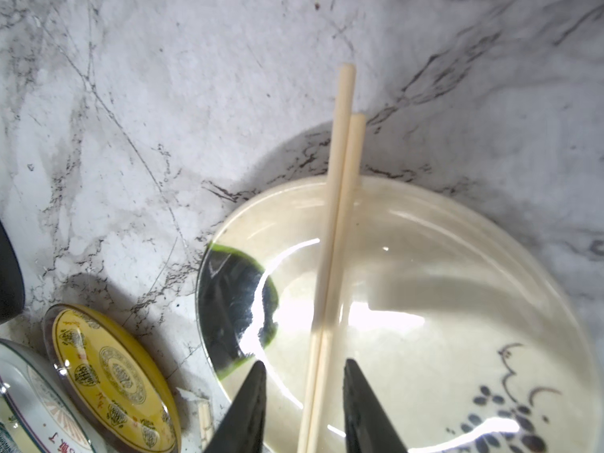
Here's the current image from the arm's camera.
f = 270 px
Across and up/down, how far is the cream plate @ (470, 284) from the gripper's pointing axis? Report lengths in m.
Move 0.054 metres right and 0.032 metres up.
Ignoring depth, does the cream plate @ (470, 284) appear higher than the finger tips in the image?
Yes.
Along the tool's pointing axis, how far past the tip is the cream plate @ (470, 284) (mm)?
Close to 9 millimetres.
